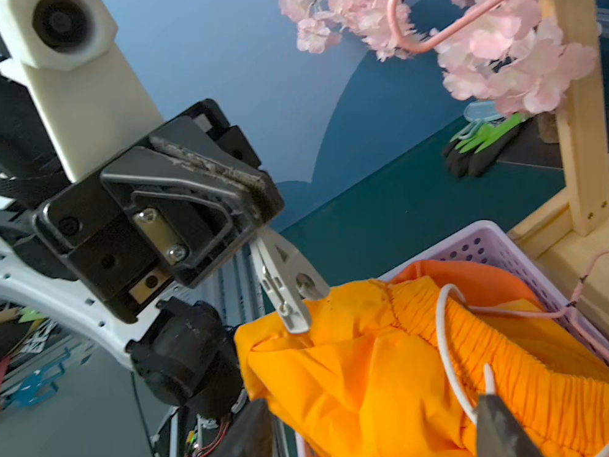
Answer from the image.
Is the white drawstring at column 446, row 355 inside a full-height crop that spans from the image's right edge to the gripper?
(A) yes (B) no
(A)
As a diptych made by cutting this image in two, which panel omits the white drawstring at column 446, row 355, left or right?
(A) left (B) right
(A)
